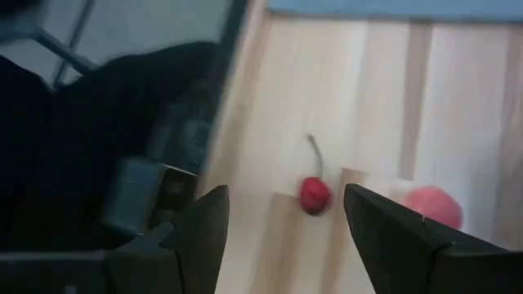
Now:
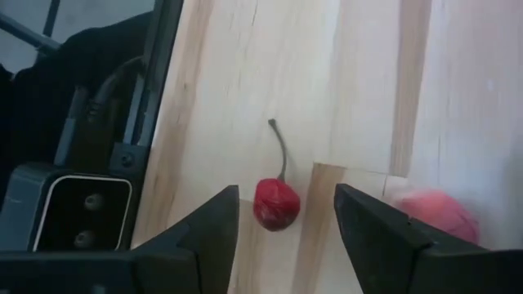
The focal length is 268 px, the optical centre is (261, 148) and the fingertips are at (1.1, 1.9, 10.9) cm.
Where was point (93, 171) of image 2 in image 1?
[178, 165]
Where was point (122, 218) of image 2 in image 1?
[190, 200]
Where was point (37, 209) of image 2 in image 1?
[153, 186]
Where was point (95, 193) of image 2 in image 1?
[177, 180]
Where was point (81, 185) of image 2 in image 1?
[173, 174]
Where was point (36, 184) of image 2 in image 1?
[150, 170]
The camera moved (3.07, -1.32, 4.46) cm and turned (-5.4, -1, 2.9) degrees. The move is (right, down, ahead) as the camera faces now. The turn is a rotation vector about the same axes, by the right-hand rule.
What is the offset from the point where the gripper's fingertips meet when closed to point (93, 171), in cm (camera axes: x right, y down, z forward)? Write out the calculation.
Match in image 1: (178, 165)
Lens distortion: small
With the camera's turn undone = (178, 165) rotated by (5.4, 1, -2.9) degrees = (184, 144)
Disparity in x = 184 - 93 = 91 px
Pixels from centre = 184 - 261 = -77 px
Depth = (focal length * move right - pixels from centre * move ahead) / disparity = (268 * 3.07 - (-77) * 4.46) / 91 = (822.76 - (-343.42)) / 91 = 1166.18 / 91 = 12.8 cm
Right of the camera = (x - centre x) * depth / focal length = (93 - 261) * 12.8 / 268 = -8.0 cm
Down from the camera = (y - centre y) * depth / focal length = (171 - 148) * 12.8 / 268 = 1.1 cm
From the fingertips = (right, down, depth) - fingertips = (-8.0, 1.1, 12.8) - (1.1, 1.9, 10.9) = (-9.1, -0.8, 1.9) cm
If I closed now, would that point be between the fingertips? no
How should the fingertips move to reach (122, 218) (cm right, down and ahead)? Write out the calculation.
Match in image 1: (190, 200)
Lens distortion: small
With the camera's turn undone = (190, 200) rotated by (5.4, 1, -2.9) degrees = (198, 177)
Disparity in x = 198 - 122 = 76 px
Pixels from centre = 198 - 261 = -63 px
Depth = (focal length * move right - pixels from centre * move ahead) / disparity = (268 * 3.07 - (-63) * 4.46) / 76 = (822.76 - (-280.98)) / 76 = 1103.74 / 76 = 14.5 cm
Right of the camera = (x - centre x) * depth / focal length = (122 - 261) * 14.5 / 268 = -7.5 cm
Down from the camera = (y - centre y) * depth / focal length = (218 - 148) * 14.5 / 268 = 3.8 cm
From the fingertips = (right, down, depth) - fingertips = (-7.5, 3.8, 14.5) - (1.1, 1.9, 10.9) = (-8.6, 1.9, 3.6) cm
If I closed now, would that point be between the fingertips? no
